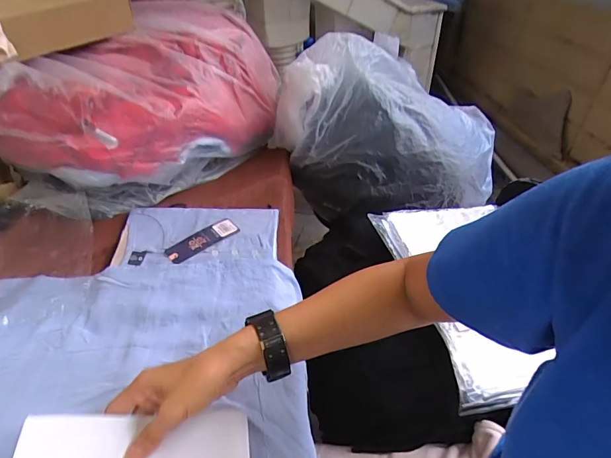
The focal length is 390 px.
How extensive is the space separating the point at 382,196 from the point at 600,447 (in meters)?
0.60

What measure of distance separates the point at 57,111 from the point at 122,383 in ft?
1.35

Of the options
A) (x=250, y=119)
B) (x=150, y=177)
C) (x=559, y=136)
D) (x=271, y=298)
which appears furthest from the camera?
(x=559, y=136)

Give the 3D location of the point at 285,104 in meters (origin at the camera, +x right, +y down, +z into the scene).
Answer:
(-0.038, -0.237, 0.735)

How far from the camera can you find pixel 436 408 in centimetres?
48.6

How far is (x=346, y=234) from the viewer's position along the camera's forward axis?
0.72 meters

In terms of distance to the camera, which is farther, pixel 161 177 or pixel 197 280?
pixel 161 177

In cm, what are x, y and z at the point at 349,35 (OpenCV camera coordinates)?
(9.3, -41.0, 81.7)

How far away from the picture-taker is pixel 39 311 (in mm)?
546

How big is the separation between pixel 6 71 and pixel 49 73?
5.3 cm

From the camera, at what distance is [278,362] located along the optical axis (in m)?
0.39

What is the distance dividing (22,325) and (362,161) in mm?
621

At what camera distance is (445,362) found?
48.2 cm

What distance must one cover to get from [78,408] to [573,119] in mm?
2196

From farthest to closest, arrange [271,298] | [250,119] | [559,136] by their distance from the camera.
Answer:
[559,136], [250,119], [271,298]

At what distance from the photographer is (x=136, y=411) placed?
381 millimetres

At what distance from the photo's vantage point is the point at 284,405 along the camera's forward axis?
18.06 inches

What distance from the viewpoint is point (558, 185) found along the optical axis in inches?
9.76

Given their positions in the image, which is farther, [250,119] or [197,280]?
[250,119]

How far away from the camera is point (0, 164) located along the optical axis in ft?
2.24

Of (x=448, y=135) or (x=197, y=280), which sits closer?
(x=197, y=280)

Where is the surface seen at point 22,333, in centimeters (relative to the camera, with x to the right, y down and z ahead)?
(-38.2, 14.2, 52.1)

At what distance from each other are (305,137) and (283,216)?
0.17 metres
